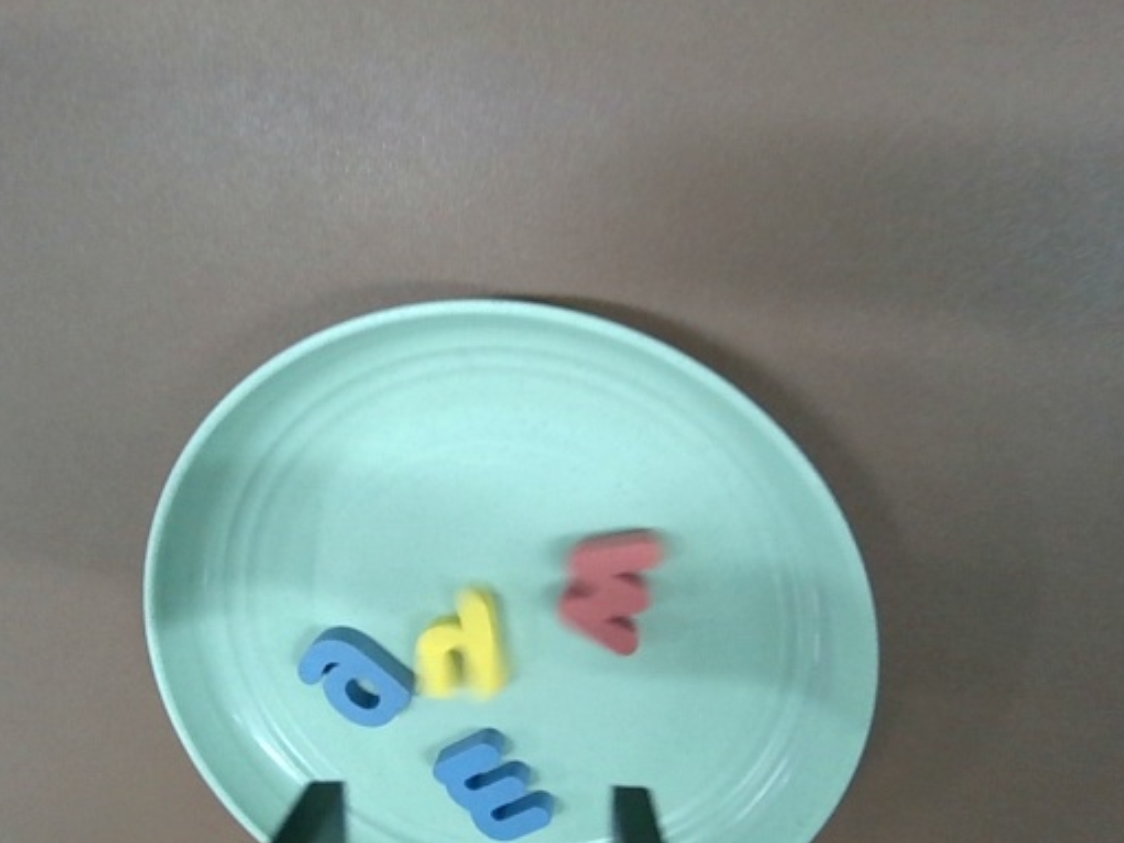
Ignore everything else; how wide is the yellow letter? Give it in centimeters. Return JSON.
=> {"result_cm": 2.5}
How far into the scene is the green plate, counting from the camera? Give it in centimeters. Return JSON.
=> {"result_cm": 22.8}
